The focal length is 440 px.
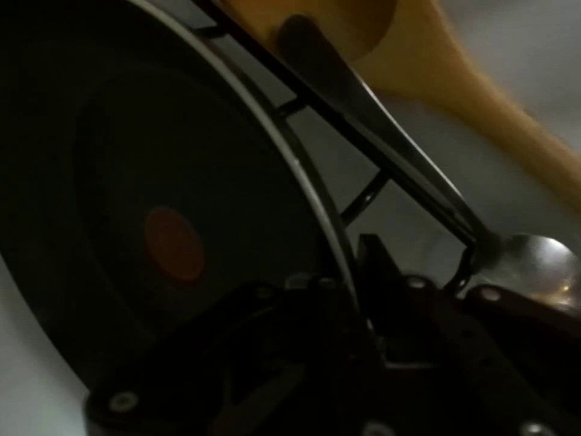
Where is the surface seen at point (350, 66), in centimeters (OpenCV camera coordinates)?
(2.7, -6.8, 20.2)

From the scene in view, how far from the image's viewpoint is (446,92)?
0.626ft

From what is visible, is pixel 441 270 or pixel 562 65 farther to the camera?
pixel 441 270

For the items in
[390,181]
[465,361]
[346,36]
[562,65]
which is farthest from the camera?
[390,181]

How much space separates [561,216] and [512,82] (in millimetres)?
62

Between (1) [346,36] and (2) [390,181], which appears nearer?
(1) [346,36]

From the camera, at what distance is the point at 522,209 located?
0.205 meters

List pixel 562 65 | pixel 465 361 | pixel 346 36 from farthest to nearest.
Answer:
pixel 346 36, pixel 562 65, pixel 465 361

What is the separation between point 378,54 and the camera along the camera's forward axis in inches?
7.66

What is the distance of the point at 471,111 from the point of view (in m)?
0.190

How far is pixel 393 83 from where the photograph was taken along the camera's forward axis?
0.648ft

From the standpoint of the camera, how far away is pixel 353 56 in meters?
0.204

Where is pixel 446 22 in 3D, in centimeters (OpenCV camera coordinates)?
(6.3, -7.9, 18.4)

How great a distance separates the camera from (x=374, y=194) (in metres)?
0.235

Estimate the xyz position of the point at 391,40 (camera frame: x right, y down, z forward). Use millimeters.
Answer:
(42, -75, 191)

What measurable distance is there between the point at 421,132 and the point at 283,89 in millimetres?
80

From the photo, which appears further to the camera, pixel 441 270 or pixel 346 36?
pixel 441 270

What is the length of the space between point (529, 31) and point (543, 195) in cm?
6.8

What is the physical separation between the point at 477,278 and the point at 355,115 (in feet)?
0.328

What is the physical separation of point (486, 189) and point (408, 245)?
2.06 inches

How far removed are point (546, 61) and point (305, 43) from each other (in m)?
0.098

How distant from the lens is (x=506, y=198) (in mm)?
206

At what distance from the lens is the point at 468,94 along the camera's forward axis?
0.188 meters
